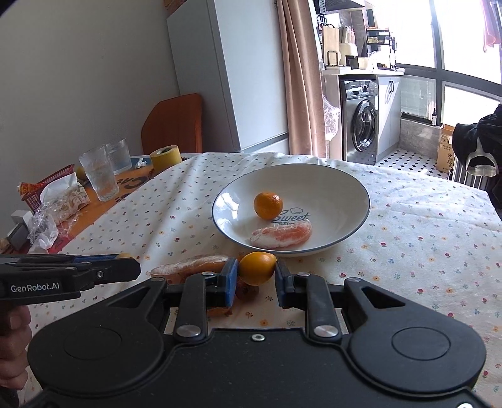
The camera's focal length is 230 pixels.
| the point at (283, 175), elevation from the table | 27 mm |
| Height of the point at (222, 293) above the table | 120 mm |
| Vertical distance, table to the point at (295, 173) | 29 mm |
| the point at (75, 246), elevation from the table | 0 mm |
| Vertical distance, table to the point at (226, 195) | 33 mm |
